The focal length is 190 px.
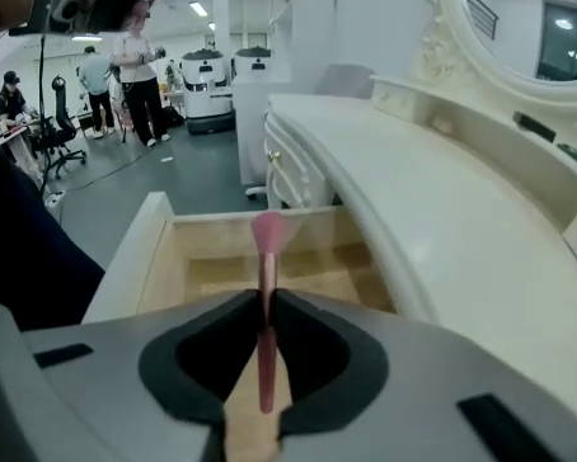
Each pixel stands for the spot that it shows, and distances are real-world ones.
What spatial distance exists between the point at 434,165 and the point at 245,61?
251.3cm

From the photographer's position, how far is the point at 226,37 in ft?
6.038

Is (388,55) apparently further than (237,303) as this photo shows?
Yes

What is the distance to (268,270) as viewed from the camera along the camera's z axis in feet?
0.384

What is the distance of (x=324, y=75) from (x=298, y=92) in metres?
0.191

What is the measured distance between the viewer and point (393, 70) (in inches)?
19.65

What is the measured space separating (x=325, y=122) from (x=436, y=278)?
0.313 m

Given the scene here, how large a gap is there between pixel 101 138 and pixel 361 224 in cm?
395.6

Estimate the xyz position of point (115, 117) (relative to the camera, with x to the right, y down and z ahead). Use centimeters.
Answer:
(-289.5, -181.1, 208.5)

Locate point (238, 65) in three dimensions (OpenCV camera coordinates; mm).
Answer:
(-575, -2005, 1753)

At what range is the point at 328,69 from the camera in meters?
0.870

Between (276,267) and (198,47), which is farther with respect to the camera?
(198,47)

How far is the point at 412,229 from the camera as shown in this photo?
0.448 ft

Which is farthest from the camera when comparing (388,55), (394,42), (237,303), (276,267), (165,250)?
(388,55)

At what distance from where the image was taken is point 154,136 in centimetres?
188.2

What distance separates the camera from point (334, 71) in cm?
81.9

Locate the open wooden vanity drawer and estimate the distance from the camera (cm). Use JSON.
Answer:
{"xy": [135, 257], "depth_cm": 12.7}

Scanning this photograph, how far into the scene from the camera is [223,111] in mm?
2086
